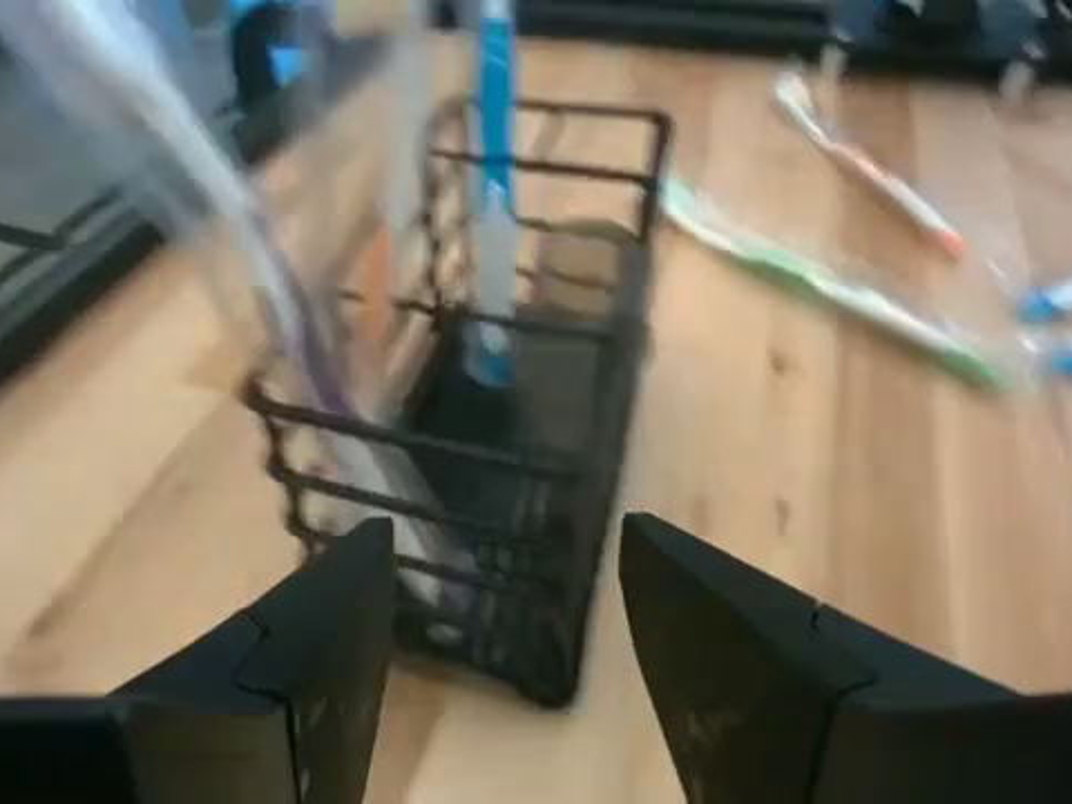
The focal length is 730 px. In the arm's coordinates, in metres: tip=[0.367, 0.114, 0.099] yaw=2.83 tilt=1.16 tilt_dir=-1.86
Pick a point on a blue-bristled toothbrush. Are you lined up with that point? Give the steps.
Blue-bristled toothbrush: pixel (496, 226)
Spot straight below the gripper: (512, 792)
Error right in the picture ≈ 0.003 m
Error up in the picture ≈ 0.156 m
Picture right, in the arm's axes = (cos(yaw), sin(yaw)) = (cos(2.83), sin(2.83)) = (-0.952, 0.307)
Picture up, in the arm's axes = (-sin(yaw), cos(yaw)) = (-0.307, -0.952)
Move = error right · picture right + error up · picture up = 0.003 · (-0.952, 0.307) + 0.156 · (-0.307, -0.952) = (-0.051, -0.148) m
New position = tip + move = (0.367, 0.114) + (-0.051, -0.148) = (0.316, -0.034) m
Distance to move = √((-0.051)² + (-0.148)²) = 0.157 m
Lined up (within 0.02 m)? 0.157 ≥ 0.02, so no
